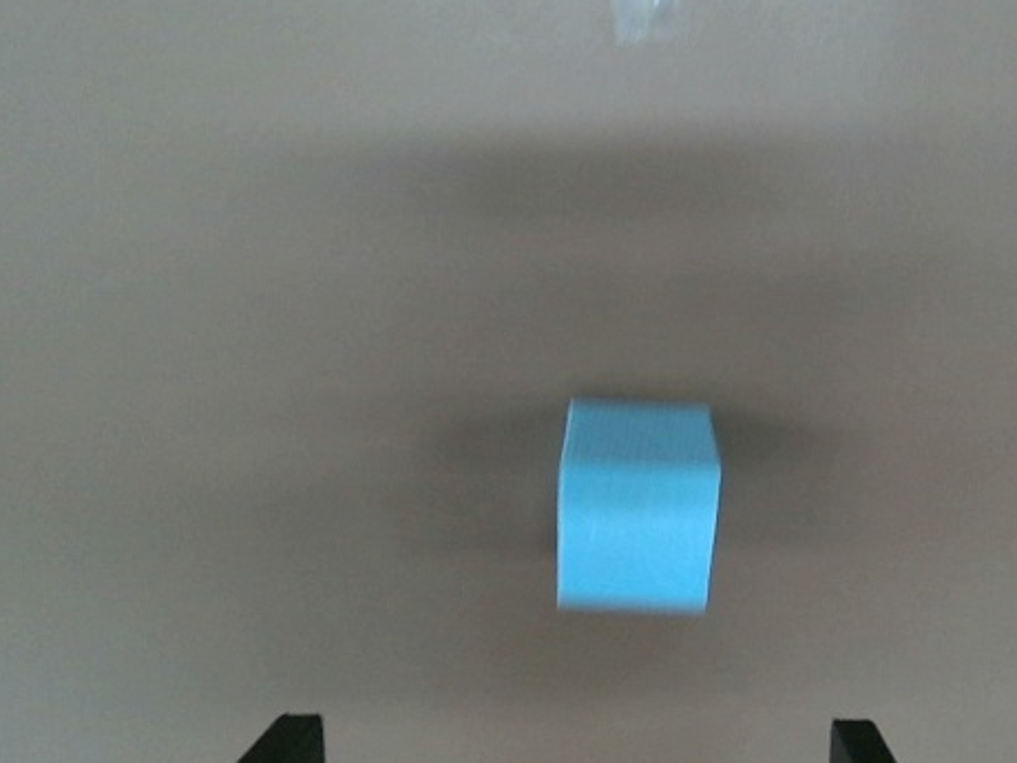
how wide would u say the blue block seen at x=640, y=467 is
1) 28 mm
2) 58 mm
Answer: 2) 58 mm
Estimate the physical length of the blue block seen at x=640, y=467 from the picture.
1) 170 mm
2) 85 mm
3) 60 mm
4) 120 mm
Answer: 2) 85 mm
Give me the depth of the blue block seen at x=640, y=467.
1) 1086 mm
2) 480 mm
3) 319 mm
4) 722 mm
Answer: 3) 319 mm
